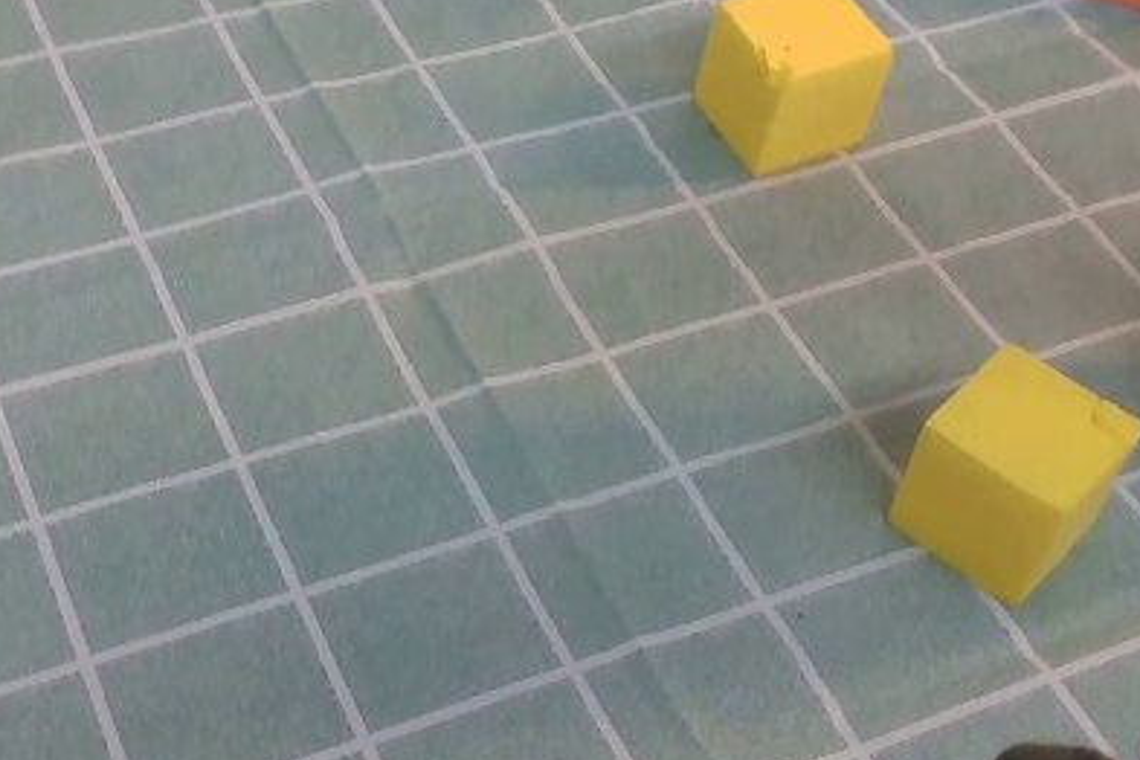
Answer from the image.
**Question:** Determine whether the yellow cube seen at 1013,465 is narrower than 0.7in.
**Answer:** no

